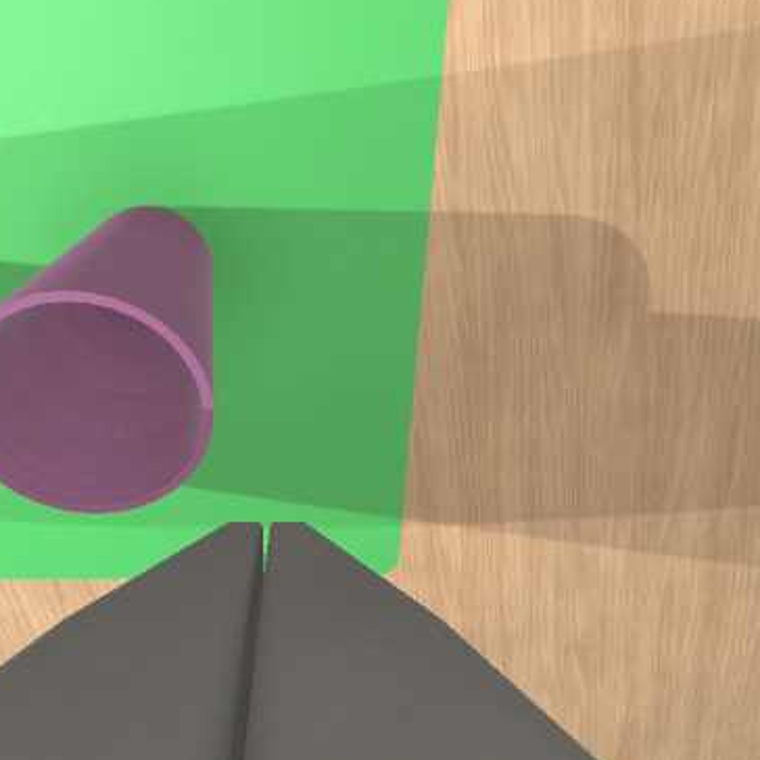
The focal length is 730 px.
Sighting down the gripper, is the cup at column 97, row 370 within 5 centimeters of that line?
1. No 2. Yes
1.
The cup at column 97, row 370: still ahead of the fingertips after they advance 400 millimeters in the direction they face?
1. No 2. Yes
1.
